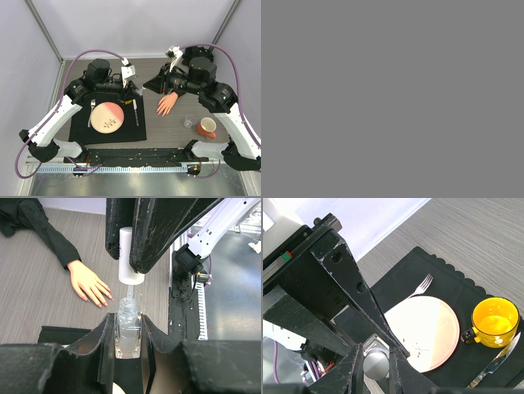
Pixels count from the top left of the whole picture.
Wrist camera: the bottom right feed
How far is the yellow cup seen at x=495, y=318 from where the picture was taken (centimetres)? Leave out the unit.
54.2
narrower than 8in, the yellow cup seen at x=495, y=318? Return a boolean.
True
